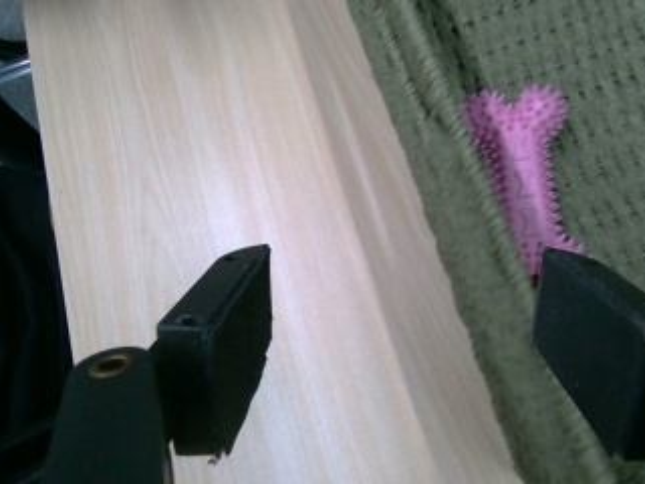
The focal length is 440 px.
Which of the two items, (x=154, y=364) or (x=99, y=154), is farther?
(x=99, y=154)

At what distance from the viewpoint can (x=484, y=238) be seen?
168 mm

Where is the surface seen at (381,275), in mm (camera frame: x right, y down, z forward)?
(35, 19, 253)

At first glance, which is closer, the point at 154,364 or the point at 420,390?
the point at 154,364

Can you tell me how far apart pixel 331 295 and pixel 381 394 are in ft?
0.203

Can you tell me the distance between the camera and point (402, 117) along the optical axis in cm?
24.4

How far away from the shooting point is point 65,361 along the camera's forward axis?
1.197 ft

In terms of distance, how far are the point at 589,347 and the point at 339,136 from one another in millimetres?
225

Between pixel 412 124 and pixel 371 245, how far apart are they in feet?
0.241

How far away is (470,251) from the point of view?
0.626 ft

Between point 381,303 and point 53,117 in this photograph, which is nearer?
point 381,303

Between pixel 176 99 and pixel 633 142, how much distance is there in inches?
11.63

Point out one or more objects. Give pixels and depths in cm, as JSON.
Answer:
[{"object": "bone", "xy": [527, 182], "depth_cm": 21.7}]

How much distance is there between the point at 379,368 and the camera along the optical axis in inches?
9.49

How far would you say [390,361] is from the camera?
240mm

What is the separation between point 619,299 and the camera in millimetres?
70

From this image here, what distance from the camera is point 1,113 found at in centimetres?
54.1

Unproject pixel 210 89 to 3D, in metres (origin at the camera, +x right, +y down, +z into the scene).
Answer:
(-0.077, -0.106, 0.313)
